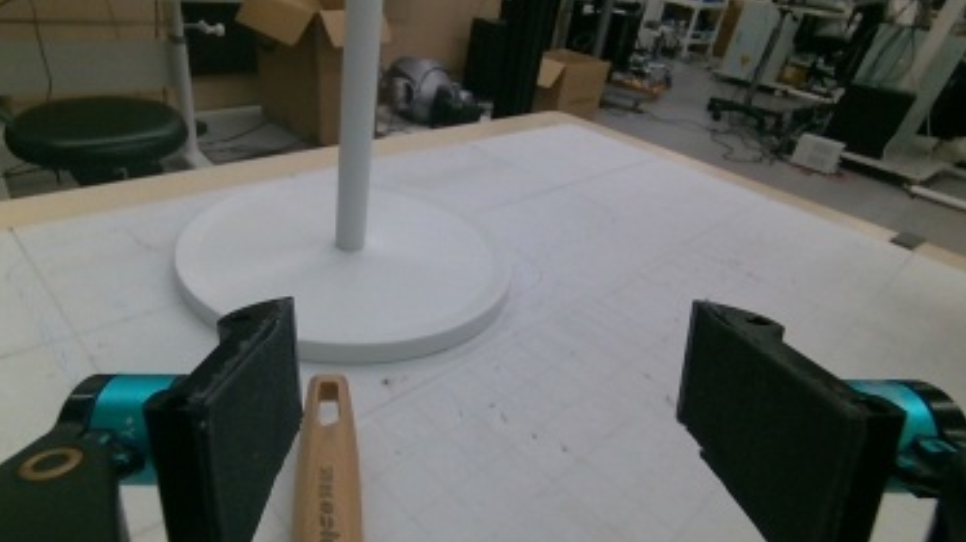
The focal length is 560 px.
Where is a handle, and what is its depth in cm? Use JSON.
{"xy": [324, 514], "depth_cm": 18.6}
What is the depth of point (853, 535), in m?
0.068
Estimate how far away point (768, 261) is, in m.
0.441
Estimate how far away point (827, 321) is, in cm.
37.5
